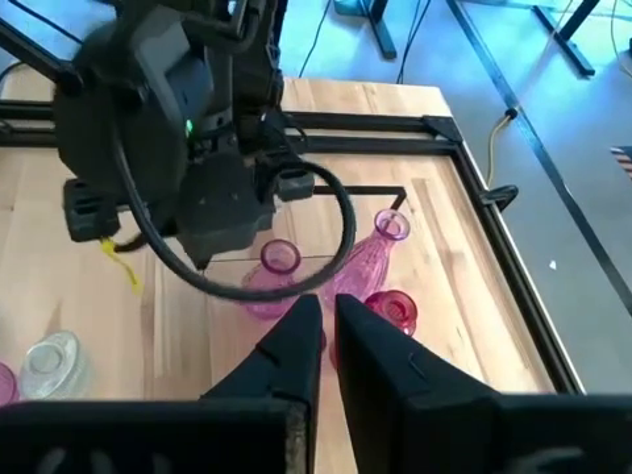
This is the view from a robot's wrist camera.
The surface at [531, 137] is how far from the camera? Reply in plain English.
Along the camera's viewing axis, the surface at [531, 137] is 2370 millimeters out.
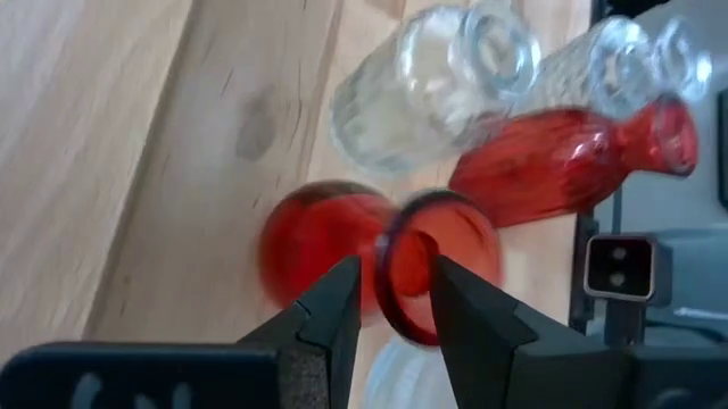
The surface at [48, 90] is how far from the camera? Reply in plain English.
Along the camera's viewing axis, the surface at [48, 90] is 112 millimeters out.
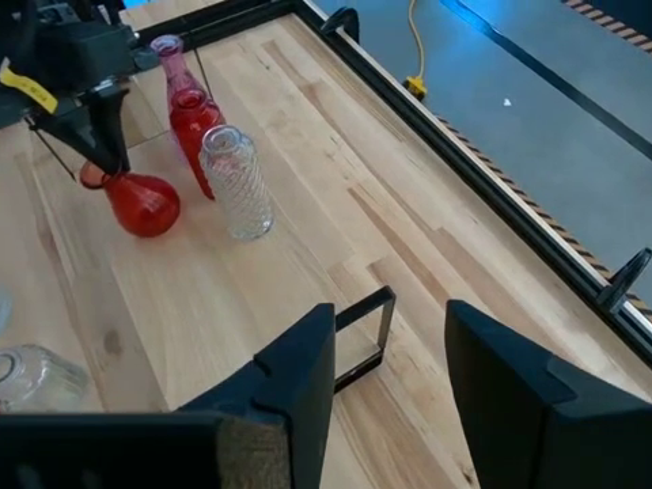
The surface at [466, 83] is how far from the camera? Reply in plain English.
Along the camera's viewing axis, the surface at [466, 83] is 1970 millimeters out.
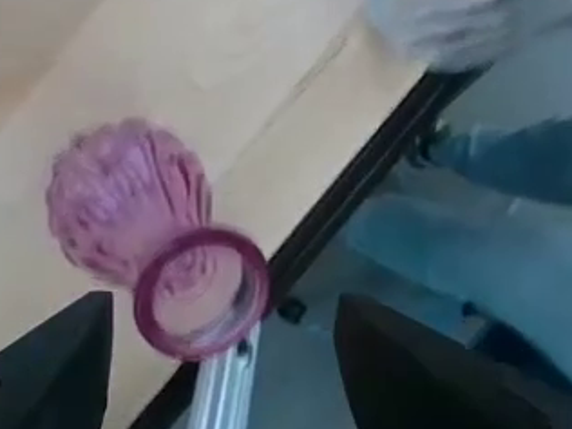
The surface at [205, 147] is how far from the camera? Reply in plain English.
Along the camera's viewing axis, the surface at [205, 147] is 259 millimeters out.
